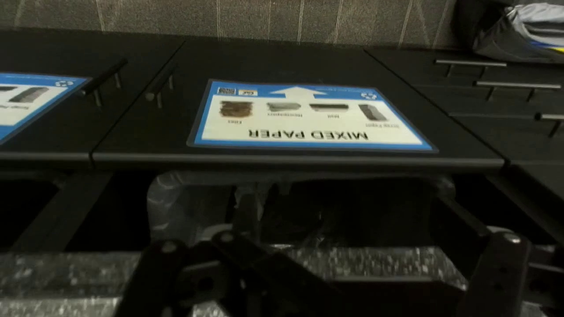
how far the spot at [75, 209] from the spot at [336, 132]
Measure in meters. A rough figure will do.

0.29 m

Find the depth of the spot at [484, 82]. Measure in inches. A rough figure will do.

23 in

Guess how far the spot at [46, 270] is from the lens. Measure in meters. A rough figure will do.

0.18 m

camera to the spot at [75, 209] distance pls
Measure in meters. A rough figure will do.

0.29 m

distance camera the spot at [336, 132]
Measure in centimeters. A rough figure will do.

41 cm

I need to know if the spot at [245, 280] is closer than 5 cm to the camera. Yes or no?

No

